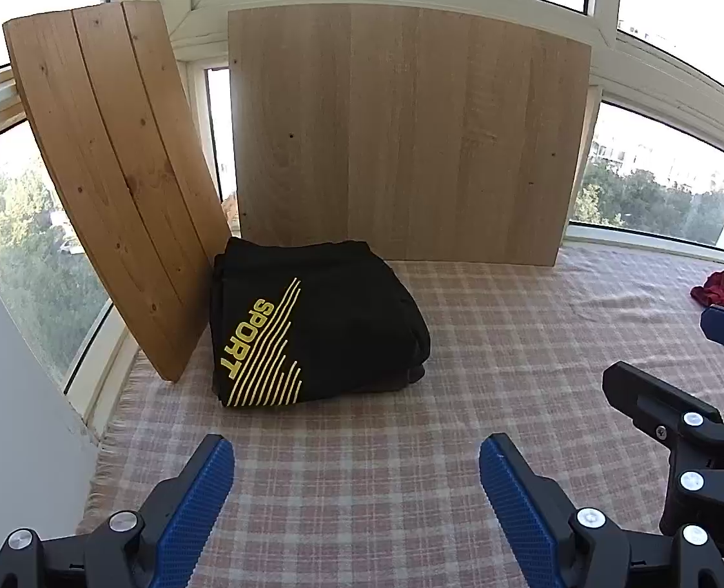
Query: At which pixel can you see the slatted board, and how far away, in centimetres? It may not be in the frame, in which case answer 'absent'.
Result: 118,185, 31.7 centimeters
Query: please estimate depth for the folded black garment
Use centimetres. Just the number. It may not be in the frame, in which case answer 'absent'.
Result: 40.6
Query: Are the camera and the checked cloth at 428,475 separated by more than 10 centimeters? Write 1 for yes and 0 for no. It may not be in the frame, in which case answer 'absent'.
Result: 1
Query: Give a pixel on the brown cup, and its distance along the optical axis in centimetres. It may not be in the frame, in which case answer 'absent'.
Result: absent
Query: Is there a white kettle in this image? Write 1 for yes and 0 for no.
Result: 0
Query: Where in the image do you see a wide panel, and how far from the camera (in centimetres)? It may not be in the frame, in which case answer 'absent'.
Result: 409,133, 48.7 centimeters
